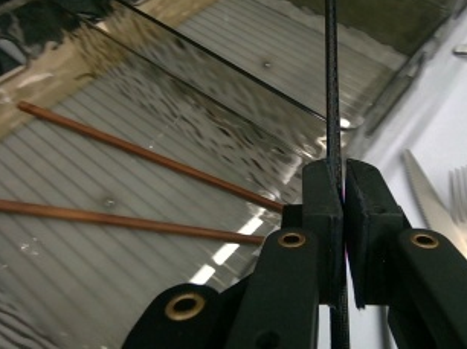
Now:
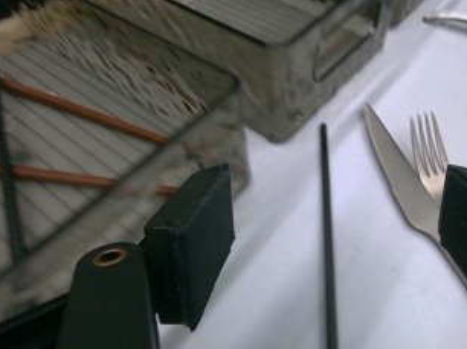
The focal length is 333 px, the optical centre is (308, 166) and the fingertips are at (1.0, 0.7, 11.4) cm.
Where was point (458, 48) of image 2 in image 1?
out of view
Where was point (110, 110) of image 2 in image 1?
[178, 155]
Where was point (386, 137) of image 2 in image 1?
[426, 184]
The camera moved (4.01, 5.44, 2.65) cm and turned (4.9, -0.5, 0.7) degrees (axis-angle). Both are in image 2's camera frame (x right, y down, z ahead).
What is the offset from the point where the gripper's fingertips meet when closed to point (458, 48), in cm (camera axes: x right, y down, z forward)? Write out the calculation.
In image 1: out of view, so can't triangulate
Depth ≈ 30.3 cm
Right of the camera ≈ 13.8 cm
Down from the camera ≈ -10.9 cm
From the fingertips = (right, down, depth) - fingertips = (13.8, -10.9, 30.3) - (1.0, 0.7, 11.4) = (12.8, -11.6, 18.9) cm
Is that point where the fingertips would close? no
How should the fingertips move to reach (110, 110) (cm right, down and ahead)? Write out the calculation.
In image 1: (178, 155)
Lens distortion: small
With the camera's turn undone = (178, 155) rotated by (-4.9, 0.5, -0.7) degrees = (181, 185)
Shift in y = 185 - 110 = 75 px
Pixels from centre = 185 - 166 = 19 px
Depth = (focal length · move down - pixels from centre · move ahead) / shift = (333 · 5.44 - 19 · 2.65) / 75 = (1811.52 - 50.35) / 75 = 1761.17 / 75 = 23.5 cm
Right of the camera = (x - centre x) · depth / focal length = (110 - 308) · 23.5 / 333 = -14.0 cm
Down from the camera = (y - centre y) · depth / focal length = (110 - 166) · 23.5 / 333 = -4.0 cm
From the fingertips = (right, down, depth) - fingertips = (-14.0, -4.0, 23.5) - (1.0, 0.7, 11.4) = (-15.0, -4.7, 12.1) cm
Is that point where the fingertips would close? no
